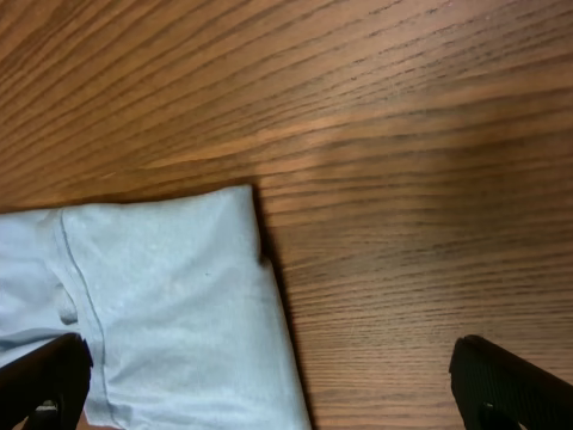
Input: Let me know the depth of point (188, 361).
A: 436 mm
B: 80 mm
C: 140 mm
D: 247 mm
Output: D
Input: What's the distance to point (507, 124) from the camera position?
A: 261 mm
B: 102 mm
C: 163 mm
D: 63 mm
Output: C
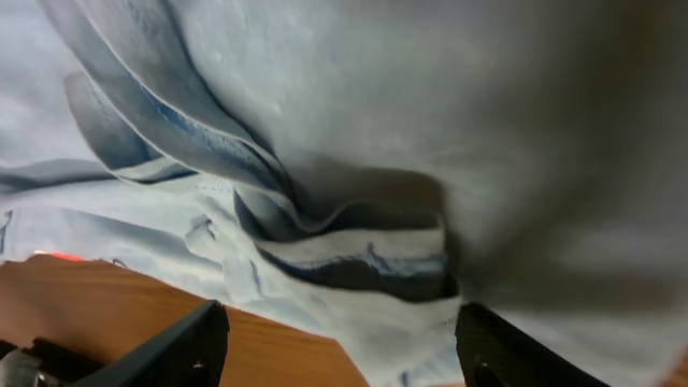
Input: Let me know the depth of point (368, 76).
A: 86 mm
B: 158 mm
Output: A
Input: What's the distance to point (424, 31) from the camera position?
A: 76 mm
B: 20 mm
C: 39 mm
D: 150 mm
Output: A
